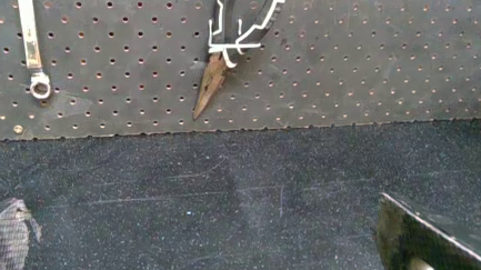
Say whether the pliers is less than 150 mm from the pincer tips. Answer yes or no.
No
